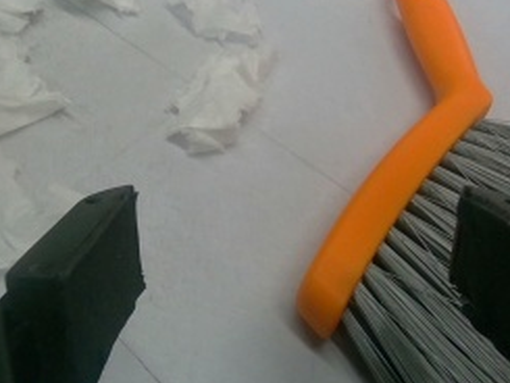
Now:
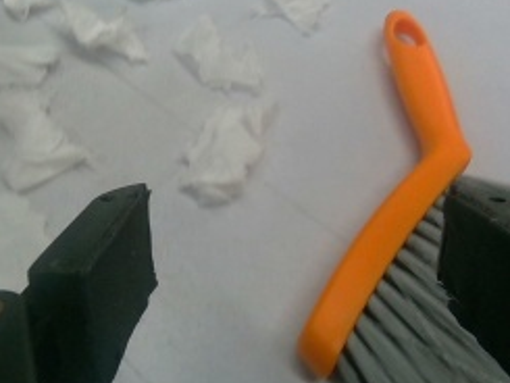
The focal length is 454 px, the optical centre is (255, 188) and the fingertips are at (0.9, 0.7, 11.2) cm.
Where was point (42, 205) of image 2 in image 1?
[15, 152]
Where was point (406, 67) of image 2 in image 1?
[418, 16]
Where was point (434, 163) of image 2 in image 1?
[449, 109]
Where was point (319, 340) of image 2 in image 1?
[319, 301]
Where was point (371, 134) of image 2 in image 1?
[379, 84]
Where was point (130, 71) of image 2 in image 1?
[118, 23]
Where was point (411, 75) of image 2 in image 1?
[423, 24]
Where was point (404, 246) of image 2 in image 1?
[409, 207]
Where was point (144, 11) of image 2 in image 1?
out of view
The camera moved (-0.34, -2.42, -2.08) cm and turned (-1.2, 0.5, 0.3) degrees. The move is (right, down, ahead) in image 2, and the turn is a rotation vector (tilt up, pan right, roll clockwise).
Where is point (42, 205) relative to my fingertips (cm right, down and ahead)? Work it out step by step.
In image 1: (15, 152)
Lens distortion: small
Without the rotation = (15, 152) rotated by (1.2, -0.5, -0.3) degrees = (9, 144)
Shift in y = 144 − 205 = -61 px
Pixels from centre = 144 − 188 = -44 px
Depth = (focal length × move down − pixels from centre × move ahead) / shift = (454 × (-2.42) − (-44) × (-2.08)) / (-61) = (-1098.68 − 91.52) / (-61) = -1190.2 / (-61) = 19.5 cm
Right of the camera = (x − centre x) × depth / focal length = (42 − 255) × 19.5 / 454 = -9.1 cm
Down from the camera = (y − centre y) × depth / focal length = (205 − 188) × 19.5 / 454 = 0.7 cm
From the fingertips = (right, down, depth) − fingertips = (-9.1, 0.7, 19.5) − (0.9, 0.7, 11.2) = (-10.0, 0.0, 8.3) cm
Would the fingertips close on that exact spot? no
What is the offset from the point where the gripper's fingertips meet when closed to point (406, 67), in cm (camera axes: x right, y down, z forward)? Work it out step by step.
In image 1: (418, 16)
Lens distortion: small
Without the rotation = (418, 16) rotated by (1.2, -0.5, -0.3) degrees = (414, 5)
Shift in y = 5 − 67 = -62 px
Pixels from centre = 5 − 188 = -183 px
Depth = (focal length × move down − pixels from centre × move ahead) / shift = (454 × (-2.42) − (-183) × (-2.08)) / (-62) = (-1098.68 − 380.64) / (-62) = -1479.32 / (-62) = 23.9 cm
Right of the camera = (x − centre x) × depth / focal length = (406 − 255) × 23.9 / 454 = 7.9 cm
Down from the camera = (y − centre y) × depth / focal length = (67 − 188) × 23.9 / 454 = -6.4 cm
From the fingertips = (right, down, depth) − fingertips = (7.9, -6.4, 23.9) − (0.9, 0.7, 11.2) = (7.0, -7.1, 12.7) cm
Would the fingertips close on that exact spot? no
